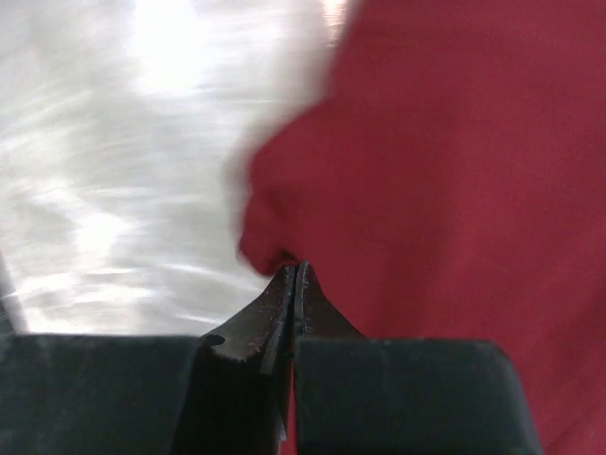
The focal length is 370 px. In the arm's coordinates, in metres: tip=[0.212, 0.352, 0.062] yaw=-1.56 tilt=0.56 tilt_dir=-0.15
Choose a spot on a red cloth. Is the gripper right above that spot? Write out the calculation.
Red cloth: at (438, 190)
Going straight down, the gripper lands at: (292, 233)
Gap right in the picture ≈ 0.075 m
Gap up in the picture ≈ 0.021 m
Picture right, in the arm's axes = (cos(yaw), sin(yaw)) = (cos(-1.56), sin(-1.56)) = (0.011, -1.000)
Picture up, in the arm's axes = (-sin(yaw), cos(yaw)) = (1.000, 0.011)
Move = gap right × picture right + gap up × picture up = 0.075 × (0.011, -1.000) + 0.021 × (1.000, 0.011) = (0.022, -0.075) m
Goal = tip + move = (0.212, 0.352) + (0.022, -0.075) = (0.234, 0.277) m
Length of the move = √(0.022² + (-0.075)²) = 0.078 m
Lined up (within 0.02 m)? 0.078 ≥ 0.02, so no
